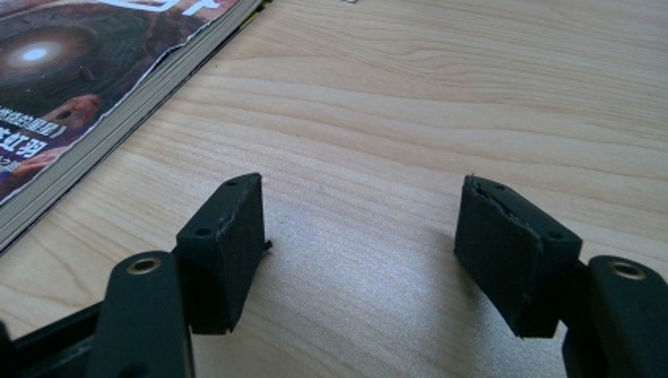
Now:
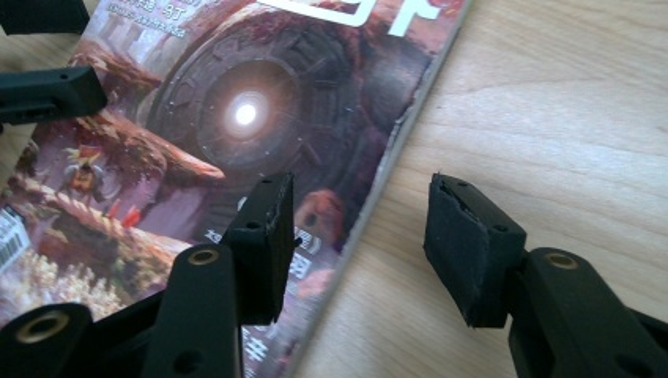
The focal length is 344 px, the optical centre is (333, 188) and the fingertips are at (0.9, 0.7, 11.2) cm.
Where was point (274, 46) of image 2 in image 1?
[86, 19]
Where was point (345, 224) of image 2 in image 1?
[98, 113]
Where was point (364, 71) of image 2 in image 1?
[155, 30]
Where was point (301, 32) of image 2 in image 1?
[114, 14]
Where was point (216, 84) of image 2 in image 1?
[14, 36]
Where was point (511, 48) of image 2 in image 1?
[274, 40]
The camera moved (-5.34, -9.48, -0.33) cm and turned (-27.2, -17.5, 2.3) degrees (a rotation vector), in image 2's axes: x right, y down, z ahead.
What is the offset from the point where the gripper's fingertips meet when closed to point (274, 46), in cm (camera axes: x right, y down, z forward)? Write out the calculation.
Match in image 1: (86, 19)
Lens distortion: small
With the camera's turn undone = (86, 19) rotated by (27.2, 17.5, -2.3) degrees = (146, -187)
Parallax in y = -187 - 46 = -233 px
Pixels from centre = -187 - 188 = -375 px
Depth = (focal length × move down - pixels from centre × move ahead) / parallax = (344 × (-9.48) - (-375) × (-0.33)) / (-233) = (-3261.12 - 123.75) / (-233) = -3384.87 / (-233) = 14.5 cm
Right of the camera = (x - centre x) × depth / focal length = (274 - 333) × 14.5 / 344 = -2.5 cm
Down from the camera = (y - centre y) × depth / focal length = (46 - 188) × 14.5 / 344 = -6.0 cm
From the fingertips = (right, down, depth) - fingertips = (-2.5, -6.0, 14.5) - (0.9, 0.7, 11.2) = (-3.4, -6.7, 3.3) cm
Between the fingers? no
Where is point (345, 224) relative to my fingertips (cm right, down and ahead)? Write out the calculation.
Match in image 1: (98, 113)
Lens distortion: small
With the camera's turn undone = (98, 113) rotated by (27.2, 17.5, -2.3) degrees = (190, -55)
Parallax in y = -55 - 224 = -279 px
Pixels from centre = -55 - 188 = -243 px
Depth = (focal length × move down - pixels from centre × move ahead) / parallax = (344 × (-9.48) - (-243) × (-0.33)) / (-279) = (-3261.12 - 80.19) / (-279) = -3341.31 / (-279) = 12.0 cm
Right of the camera = (x - centre x) × depth / focal length = (345 - 333) × 12.0 / 344 = 0.4 cm
Down from the camera = (y - centre y) × depth / focal length = (224 - 188) × 12.0 / 344 = 1.3 cm
From the fingertips = (right, down, depth) - fingertips = (0.4, 1.3, 12.0) - (0.9, 0.7, 11.2) = (-0.5, 0.6, 0.8) cm
Between the fingers? maybe
